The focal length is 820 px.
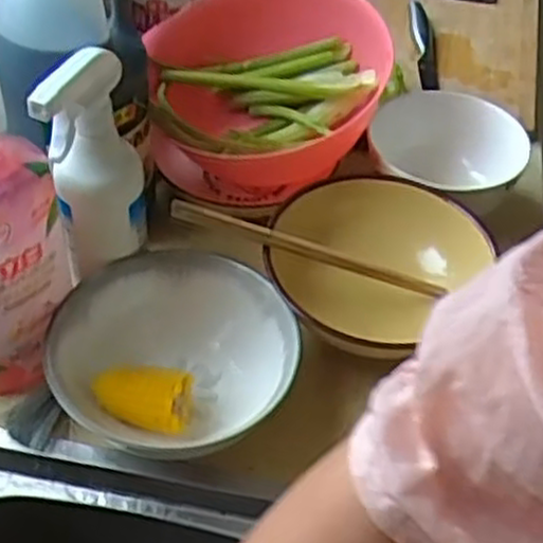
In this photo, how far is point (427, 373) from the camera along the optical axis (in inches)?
11.24

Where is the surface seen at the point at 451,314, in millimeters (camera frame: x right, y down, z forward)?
(63, 15, 289)

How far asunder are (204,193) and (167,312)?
154mm

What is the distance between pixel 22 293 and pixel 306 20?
0.343 metres

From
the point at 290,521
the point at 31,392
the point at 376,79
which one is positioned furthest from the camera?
the point at 376,79

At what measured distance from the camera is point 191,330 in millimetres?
615

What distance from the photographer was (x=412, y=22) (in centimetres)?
86.8

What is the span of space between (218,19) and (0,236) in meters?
0.305

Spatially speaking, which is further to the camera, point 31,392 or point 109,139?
point 31,392

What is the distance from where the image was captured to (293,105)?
0.735 m

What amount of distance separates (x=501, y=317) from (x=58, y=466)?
38.9cm

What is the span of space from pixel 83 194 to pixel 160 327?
0.118m

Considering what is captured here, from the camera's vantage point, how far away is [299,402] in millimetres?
594

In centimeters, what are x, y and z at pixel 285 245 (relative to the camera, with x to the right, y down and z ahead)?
(1.0, -2.0, 61.7)

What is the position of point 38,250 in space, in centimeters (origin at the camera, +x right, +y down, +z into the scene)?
(-15.3, -1.4, 53.6)

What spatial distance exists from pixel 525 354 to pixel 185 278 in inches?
15.26

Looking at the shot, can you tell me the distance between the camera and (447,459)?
0.961ft

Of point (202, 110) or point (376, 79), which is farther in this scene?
point (202, 110)

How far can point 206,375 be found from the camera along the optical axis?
0.608 m

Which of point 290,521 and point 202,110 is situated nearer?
point 290,521

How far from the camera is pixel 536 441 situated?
0.884 ft

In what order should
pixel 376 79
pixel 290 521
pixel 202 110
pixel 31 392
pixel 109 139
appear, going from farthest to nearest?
1. pixel 202 110
2. pixel 376 79
3. pixel 31 392
4. pixel 109 139
5. pixel 290 521

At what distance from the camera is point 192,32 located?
0.714 metres
